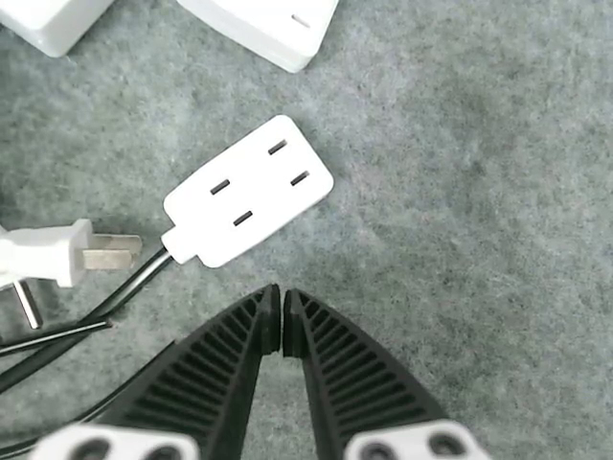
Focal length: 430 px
[request] For this image, is the surface at (499, 395) less than 20 cm away from the camera? Write 1 for yes and 0 for no.
[reply] 1
[request] Compute the depth of the surface at (489, 56) in camera coordinates.
[reply] 17 cm
[request] distance from camera to the surface at (70, 310)?
[reply] 15 cm
[request] What's the depth of the surface at (311, 62) in this frame?
[reply] 16 cm
[request] Give the depth of the surface at (468, 115) relative to the camera.
[reply] 17 cm
